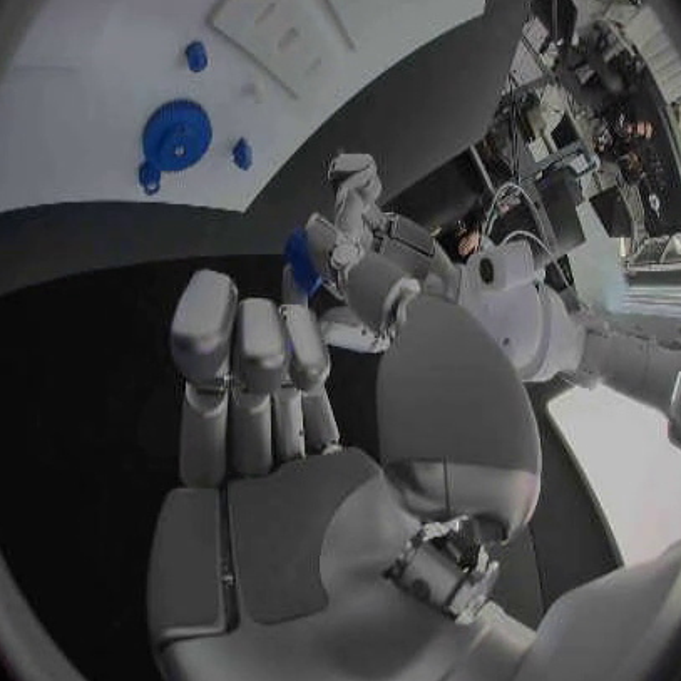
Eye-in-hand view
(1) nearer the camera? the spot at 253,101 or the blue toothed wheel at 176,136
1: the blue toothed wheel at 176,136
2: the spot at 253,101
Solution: 1
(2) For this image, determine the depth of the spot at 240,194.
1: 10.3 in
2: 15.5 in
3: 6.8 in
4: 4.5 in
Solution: 1
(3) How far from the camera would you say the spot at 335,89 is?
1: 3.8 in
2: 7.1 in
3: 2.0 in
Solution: 2
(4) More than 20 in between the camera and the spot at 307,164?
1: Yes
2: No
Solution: 2
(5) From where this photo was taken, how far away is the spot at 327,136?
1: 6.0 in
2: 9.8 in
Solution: 2
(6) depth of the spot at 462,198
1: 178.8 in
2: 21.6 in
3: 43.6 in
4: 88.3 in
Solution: 3
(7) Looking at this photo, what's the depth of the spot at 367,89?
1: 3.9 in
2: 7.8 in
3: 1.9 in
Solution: 2
